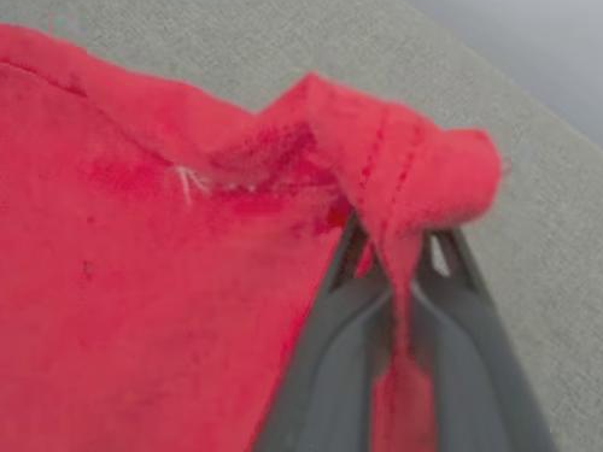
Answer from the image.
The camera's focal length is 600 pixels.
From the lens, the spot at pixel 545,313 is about 29.2 cm away.
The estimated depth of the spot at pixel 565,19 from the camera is 45.6 cm.
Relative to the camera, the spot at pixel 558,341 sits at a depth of 28.6 cm.
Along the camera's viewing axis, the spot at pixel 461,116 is 34.5 cm out.
